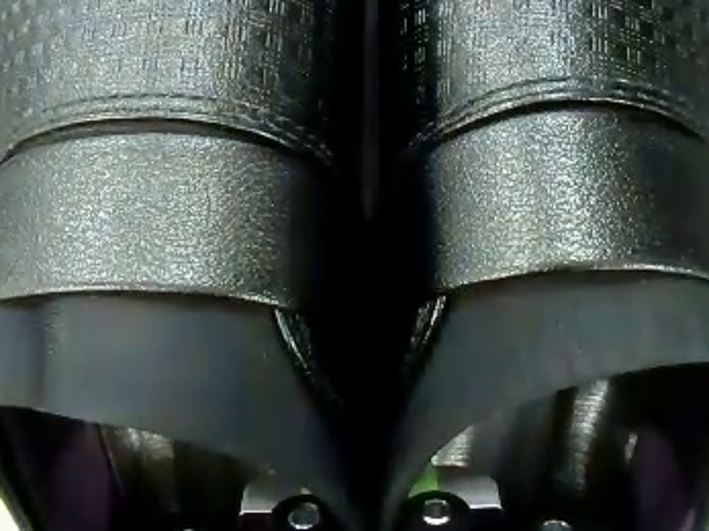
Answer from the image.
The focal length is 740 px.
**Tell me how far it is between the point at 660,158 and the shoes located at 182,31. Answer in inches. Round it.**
3

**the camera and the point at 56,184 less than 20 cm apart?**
Yes.

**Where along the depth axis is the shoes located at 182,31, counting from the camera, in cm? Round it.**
10

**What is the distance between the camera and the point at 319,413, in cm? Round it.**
10

